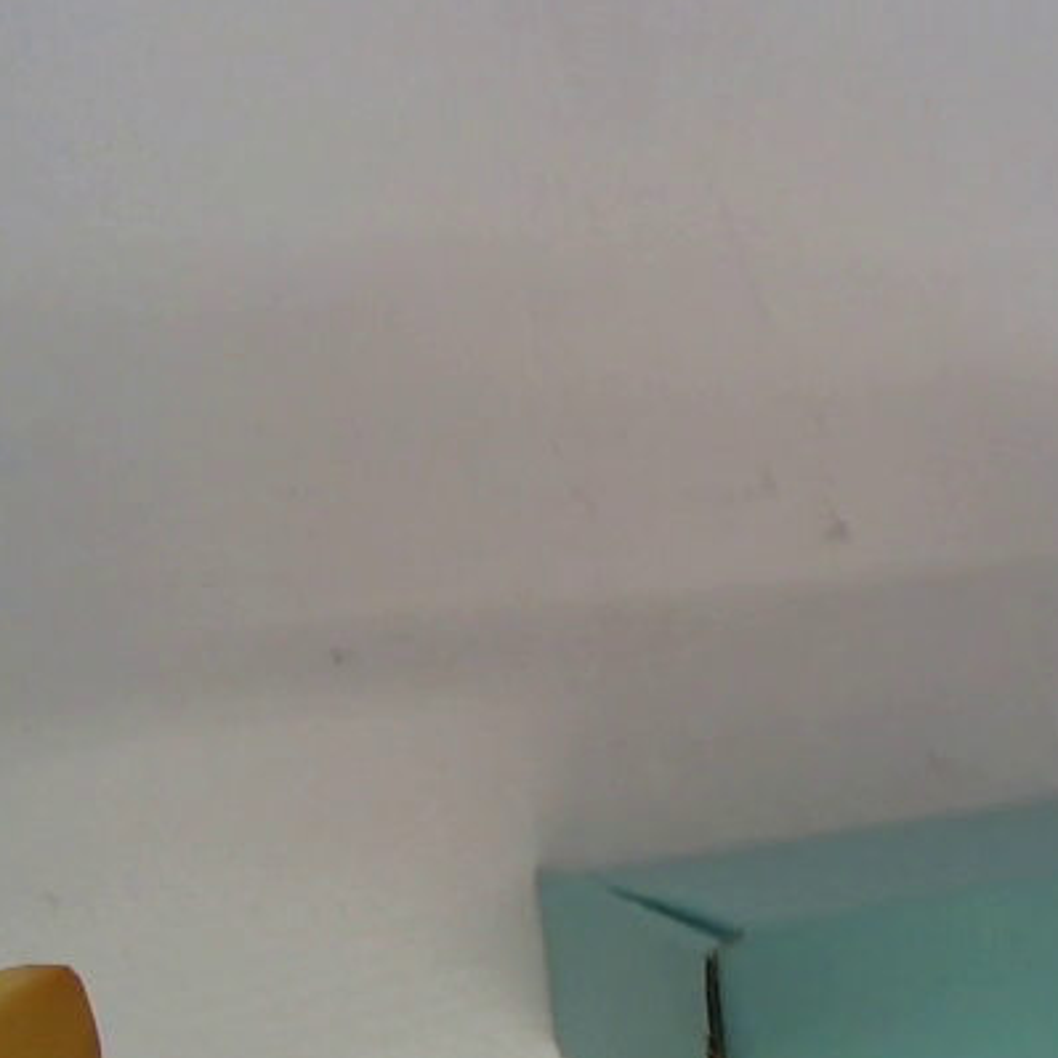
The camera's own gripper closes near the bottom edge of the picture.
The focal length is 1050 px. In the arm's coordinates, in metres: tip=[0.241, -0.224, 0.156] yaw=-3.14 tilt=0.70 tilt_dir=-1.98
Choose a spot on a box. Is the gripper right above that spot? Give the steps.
Box: at (1054, 1014)
Spot straight below the gripper: (432, 899)
Gap right in the image ≈ 0.073 m
Gap up in the image ≈ -0.010 m
Image right, in the arm's axes = (cos(yaw), sin(yaw)) = (cos(-3.14), sin(-3.14)) = (-1.000, -0.002)
Image up, in the arm's axes = (-sin(yaw), cos(yaw)) = (0.002, -1.000)
Move = gap right × image right + gap up × image up = 0.073 × (-1.000, -0.002) + (-0.010) × (0.002, -1.000) = (-0.073, 0.010) m
Target = tip + move = (0.241, -0.224) + (-0.073, 0.010) = (0.168, -0.214) m
Length of the move = √((-0.073)² + 0.010²) = 0.074 m
Lined up (within 0.02 m)? 0.074 ≥ 0.02, so no
